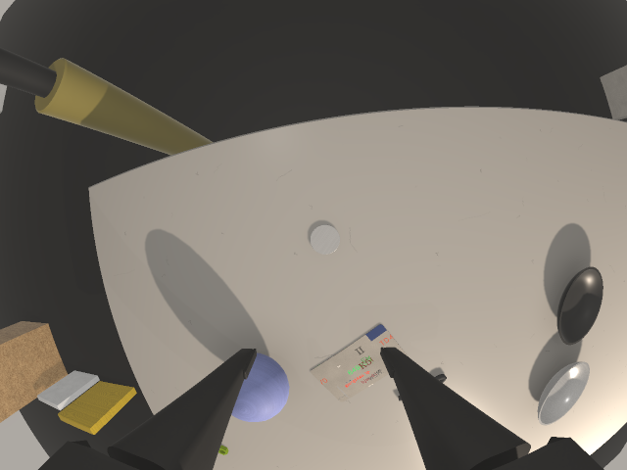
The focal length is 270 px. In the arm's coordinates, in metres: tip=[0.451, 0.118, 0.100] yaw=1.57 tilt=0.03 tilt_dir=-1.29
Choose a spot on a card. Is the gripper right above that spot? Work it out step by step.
Card: at (356, 364)
Spot straight below the gripper: (322, 289)
Error right in the picture: about 0.033 m
Error up in the picture: about -0.079 m
Picture right, in the arm's axes = (cos(yaw), sin(yaw)) = (cos(1.57), sin(1.57)) = (0.001, 1.000)
Picture up, in the arm's axes = (-sin(yaw), cos(yaw)) = (-1.000, 0.001)
Move = error right * picture right + error up * picture up = 0.033 * (0.001, 1.000) + (-0.079) * (-1.000, 0.001) = (0.079, 0.033) m
Goal = tip + move = (0.451, 0.118) + (0.079, 0.033) = (0.530, 0.151) m
Distance to move = sqrt(0.079^2 + 0.033^2) = 0.086 m
Lined up (within 0.02 m)? 0.086 >= 0.02, so no
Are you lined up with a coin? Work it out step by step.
Coin: at (324, 239)
Spot straight below the gripper: (322, 289)
Error right in the picture: about 0.002 m
Error up in the picture: about 0.045 m
Picture right, in the arm's axes = (cos(yaw), sin(yaw)) = (cos(1.57), sin(1.57)) = (0.001, 1.000)
Picture up, in the arm's axes = (-sin(yaw), cos(yaw)) = (-1.000, 0.001)
Move = error right * picture right + error up * picture up = 0.002 * (0.001, 1.000) + 0.045 * (-1.000, 0.001) = (-0.045, 0.002) m
Goal = tip + move = (0.451, 0.118) + (-0.045, 0.002) = (0.406, 0.120) m
Distance to move = sqrt((-0.045)^2 + 0.002^2) = 0.045 m
Lined up (within 0.02 m)? 0.045 >= 0.02, so no
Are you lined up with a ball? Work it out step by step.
Ball: at (262, 391)
Spot straight below the gripper: (322, 289)
Error right in the picture: about -0.047 m
Error up in the picture: about -0.070 m
Picture right, in the arm's axes = (cos(yaw), sin(yaw)) = (cos(1.57), sin(1.57)) = (0.001, 1.000)
Picture up, in the arm's axes = (-sin(yaw), cos(yaw)) = (-1.000, 0.001)
Move = error right * picture right + error up * picture up = -0.047 * (0.001, 1.000) + (-0.070) * (-1.000, 0.001) = (0.070, -0.047) m
Goal = tip + move = (0.451, 0.118) + (0.070, -0.047) = (0.521, 0.071) m
Distance to move = sqrt(0.070^2 + (-0.047)^2) = 0.084 m
Lined up (within 0.02 m)? 0.084 >= 0.02, so no
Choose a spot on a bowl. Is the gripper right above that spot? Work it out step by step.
Bowl: at (579, 305)
Spot straight below the gripper: (322, 289)
Error right in the picture: about 0.341 m
Error up in the picture: about -0.046 m
Picture right, in the arm's axes = (cos(yaw), sin(yaw)) = (cos(1.57), sin(1.57)) = (0.001, 1.000)
Picture up, in the arm's axes = (-sin(yaw), cos(yaw)) = (-1.000, 0.001)
Move = error right * picture right + error up * picture up = 0.341 * (0.001, 1.000) + (-0.046) * (-1.000, 0.001) = (0.046, 0.341) m
Goal = tip + move = (0.451, 0.118) + (0.046, 0.341) = (0.497, 0.459) m
Distance to move = sqrt(0.046^2 + 0.341^2) = 0.344 m
Lined up (within 0.02 m)? 0.344 >= 0.02, so no
